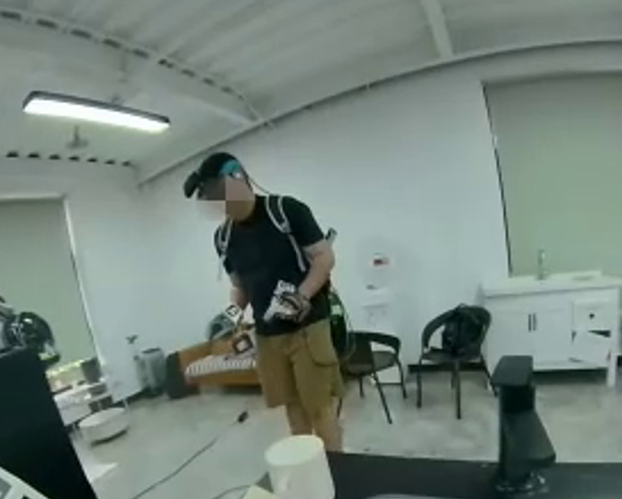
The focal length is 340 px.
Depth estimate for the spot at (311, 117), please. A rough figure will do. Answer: 339 centimetres
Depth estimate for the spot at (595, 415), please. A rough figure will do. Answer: 150 centimetres
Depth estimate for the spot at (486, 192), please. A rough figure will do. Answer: 274 centimetres
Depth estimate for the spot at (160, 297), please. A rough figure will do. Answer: 433 centimetres
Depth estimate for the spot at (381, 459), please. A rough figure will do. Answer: 49 centimetres
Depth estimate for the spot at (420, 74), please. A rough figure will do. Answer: 296 centimetres
